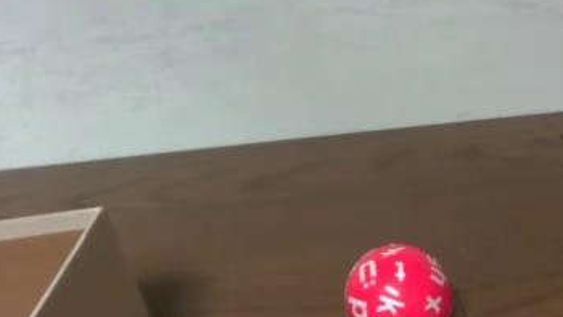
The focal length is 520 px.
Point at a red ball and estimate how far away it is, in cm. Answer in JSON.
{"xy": [398, 285], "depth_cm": 28.4}
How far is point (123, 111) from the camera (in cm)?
61.0
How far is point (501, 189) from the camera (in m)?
0.467
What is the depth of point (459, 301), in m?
0.350
